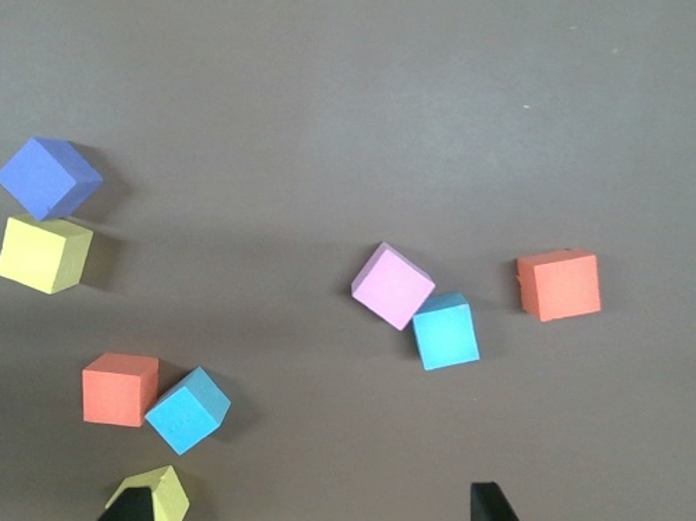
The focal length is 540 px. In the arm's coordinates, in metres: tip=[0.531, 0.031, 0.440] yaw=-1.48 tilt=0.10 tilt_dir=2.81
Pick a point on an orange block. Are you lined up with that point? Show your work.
Orange block: at (557, 279)
Spot straight below the gripper: (351, 266)
Offset right in the picture ~ 0.207 m
Offset up in the picture ~ -0.006 m
Picture right, in the arm's axes = (cos(yaw), sin(yaw)) = (cos(-1.48), sin(-1.48)) = (0.091, -0.996)
Picture up, in the arm's axes = (-sin(yaw), cos(yaw)) = (0.996, 0.091)
Move = offset right * picture right + offset up * picture up = 0.207 * (0.091, -0.996) + (-0.006) * (0.996, 0.091) = (0.013, -0.207) m
Target = tip + move = (0.531, 0.031) + (0.013, -0.207) = (0.544, -0.176) m
Length of the move = sqrt(0.013**2 + (-0.207)**2) = 0.207 m
Lined up (within 0.02 m)? 0.207 >= 0.02, so no
